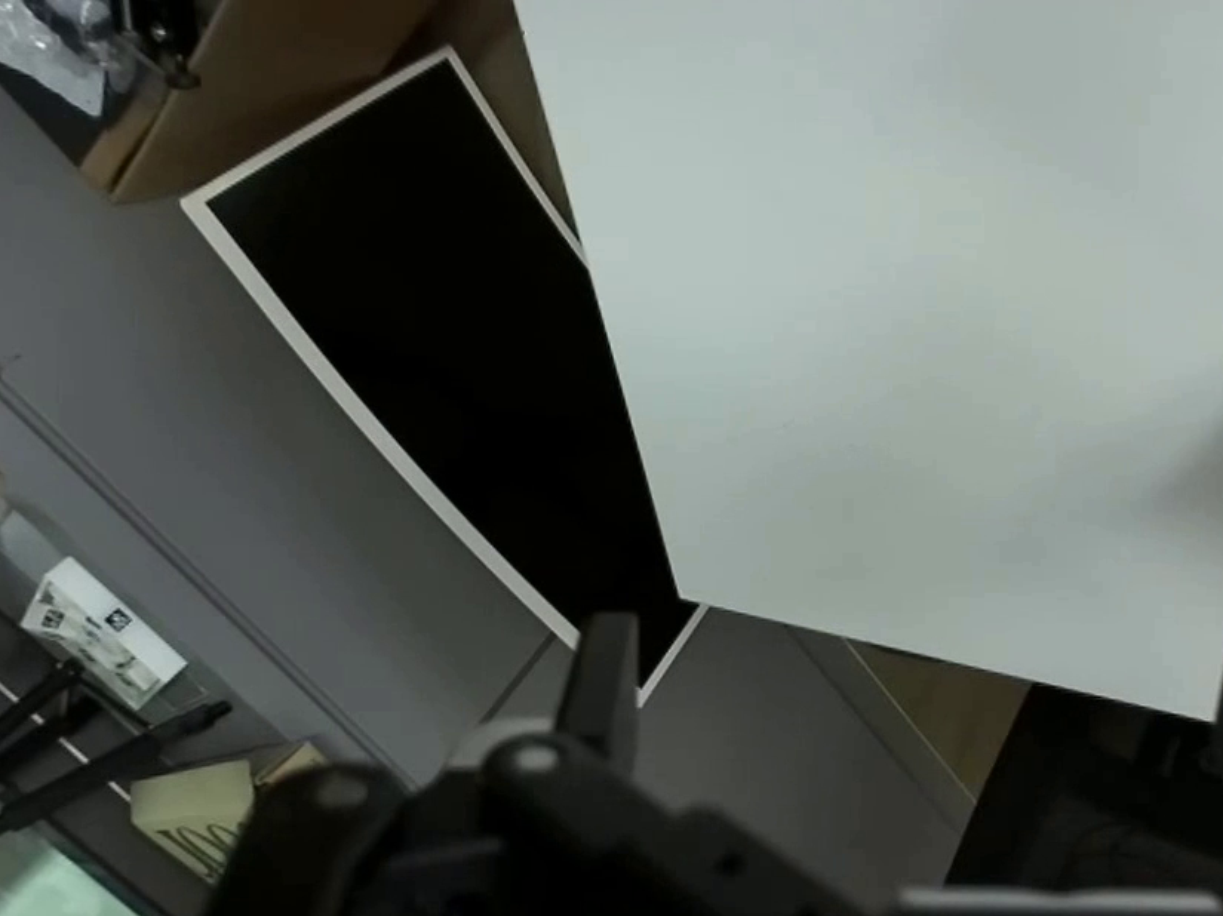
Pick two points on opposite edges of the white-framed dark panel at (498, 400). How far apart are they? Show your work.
Real size ~ 80.0 cm
Edges: (312, 122), (672, 659)
Apparent size = sqrt((672 - 312)**2 + (659 - 122)**2) = 647 px
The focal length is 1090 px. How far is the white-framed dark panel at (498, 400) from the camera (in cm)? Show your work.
Depth = focal length * real size / apparent size = 1090 * 80.0 / 647 = 134.8 cm
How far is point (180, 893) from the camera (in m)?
1.693
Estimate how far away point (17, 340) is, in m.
1.152
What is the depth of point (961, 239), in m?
0.506
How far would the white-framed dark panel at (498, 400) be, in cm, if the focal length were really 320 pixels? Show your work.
Depth = focal length * real size / apparent size = 320 * 80.0 / 647 = 39.6 cm
